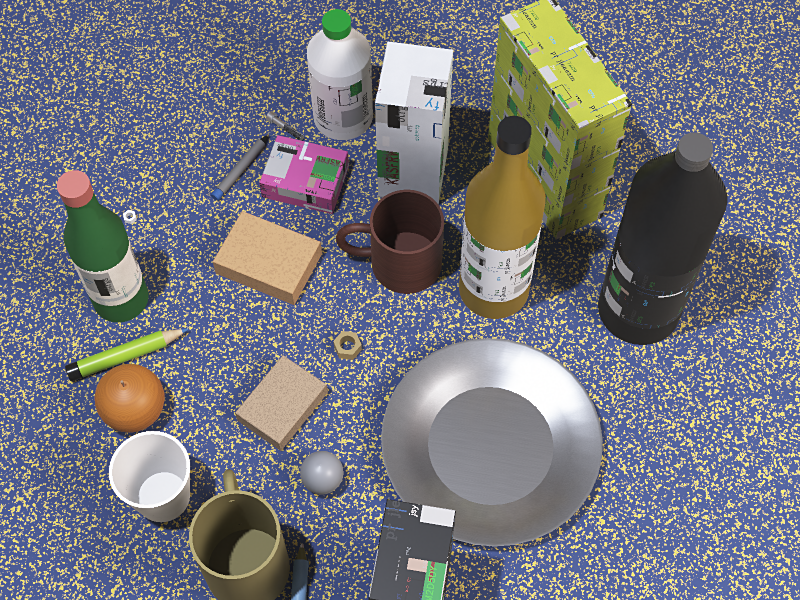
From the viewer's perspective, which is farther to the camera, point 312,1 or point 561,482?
point 312,1

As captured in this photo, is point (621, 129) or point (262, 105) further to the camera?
point (262, 105)

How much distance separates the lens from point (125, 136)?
5.030 ft

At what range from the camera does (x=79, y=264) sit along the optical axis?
1.318 metres

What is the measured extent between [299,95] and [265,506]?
54.2 cm

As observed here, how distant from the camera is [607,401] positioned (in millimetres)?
1385

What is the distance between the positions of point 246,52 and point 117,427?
499 millimetres

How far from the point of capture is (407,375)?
137.5cm

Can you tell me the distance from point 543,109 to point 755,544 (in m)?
0.477

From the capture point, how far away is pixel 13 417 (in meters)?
1.379

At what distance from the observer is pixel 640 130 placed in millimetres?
1535

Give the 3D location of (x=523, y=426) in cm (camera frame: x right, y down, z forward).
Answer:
(12.6, 12.9, 136.8)

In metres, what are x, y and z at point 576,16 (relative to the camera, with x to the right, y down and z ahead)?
(0.212, -0.340, 1.609)

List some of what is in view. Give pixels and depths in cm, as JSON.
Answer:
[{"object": "bottle", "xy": [340, 78], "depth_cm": 142.5}, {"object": "box", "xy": [267, 257], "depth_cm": 142.9}]

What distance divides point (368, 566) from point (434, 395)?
18.9 centimetres

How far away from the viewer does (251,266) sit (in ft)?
4.674

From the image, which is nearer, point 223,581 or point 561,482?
point 223,581

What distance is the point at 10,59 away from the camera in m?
1.583
